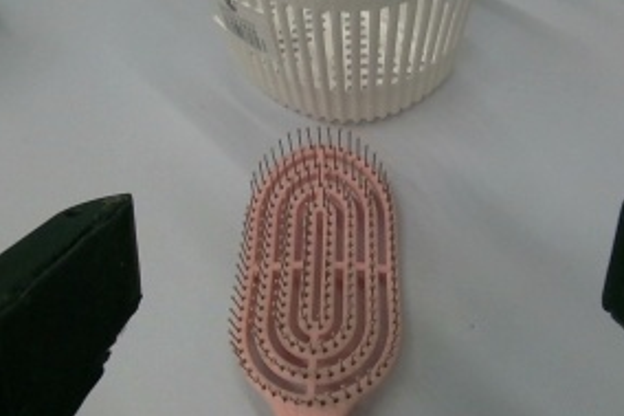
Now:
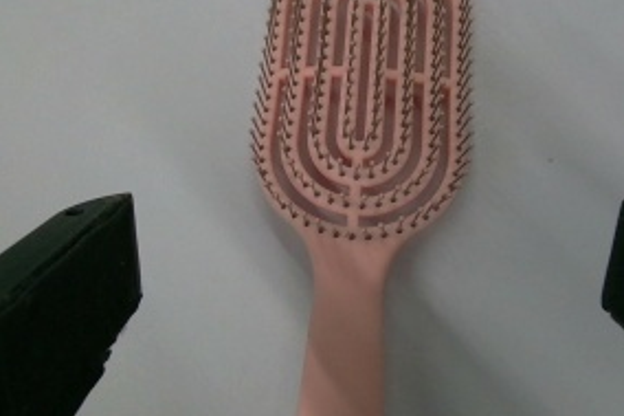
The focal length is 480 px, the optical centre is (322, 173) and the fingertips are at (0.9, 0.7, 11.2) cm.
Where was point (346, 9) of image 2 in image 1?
[302, 217]
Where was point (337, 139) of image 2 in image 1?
[298, 321]
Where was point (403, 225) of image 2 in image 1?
[351, 391]
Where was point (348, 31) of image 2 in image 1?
[304, 234]
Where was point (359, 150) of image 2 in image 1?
[315, 329]
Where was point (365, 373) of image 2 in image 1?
out of view
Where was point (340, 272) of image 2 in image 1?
out of view
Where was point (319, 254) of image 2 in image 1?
out of view
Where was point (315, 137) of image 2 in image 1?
[280, 320]
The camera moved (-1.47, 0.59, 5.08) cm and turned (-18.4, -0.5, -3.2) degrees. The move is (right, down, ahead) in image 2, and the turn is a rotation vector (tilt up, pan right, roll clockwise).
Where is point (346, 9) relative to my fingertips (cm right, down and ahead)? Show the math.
Same point in image 1: (302, 217)
Lens distortion: small
Corrected for the turn = (302, 217) rotated by (18.4, 0.5, 3.2) degrees = (308, 60)
Disparity in y = 60 - 9 = 51 px
Pixels from centre = 60 - 173 = -113 px
Depth = (focal length × move down - pixels from centre × move ahead) / disparity = (480 × 0.59 - (-113) × 5.08) / 51 = (283.2 - (-574.04)) / 51 = 857.24 / 51 = 16.8 cm
Right of the camera = (x - centre x) × depth / focal length = (346 - 322) × 16.8 / 480 = 0.8 cm
Down from the camera = (y - centre y) × depth / focal length = (9 - 173) × 16.8 / 480 = -5.7 cm
Offset = (right, down, depth) - fingertips = (0.8, -5.7, 16.8) - (0.9, 0.7, 11.2) = (-0.1, -6.4, 5.6) cm
Between the fingers? no
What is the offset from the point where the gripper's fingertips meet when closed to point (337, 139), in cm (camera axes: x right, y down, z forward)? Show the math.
Same point in image 1: (298, 321)
Lens distortion: small
Corrected for the turn = (298, 321) rotated by (18.4, 0.5, 3.2) degrees = (300, 161)
Disparity in x = 300 - 337 = -37 px
Pixels from centre = 300 - 322 = -22 px
Depth = (focal length × move right - pixels from centre × move ahead) / disparity = (480 × (-1.47) - (-22) × 5.08) / (-37) = (-705.6 - (-111.76)) / (-37) = -593.84 / (-37) = 16.0 cm
Right of the camera = (x - centre x) × depth / focal length = (337 - 322) × 16.0 / 480 = 0.5 cm
Down from the camera = (y - centre y) × depth / focal length = (139 - 173) × 16.0 / 480 = -1.1 cm
Offset = (right, down, depth) - fingertips = (0.5, -1.1, 16.0) - (0.9, 0.7, 11.2) = (-0.4, -1.8, 4.8) cm
Between the fingers? no
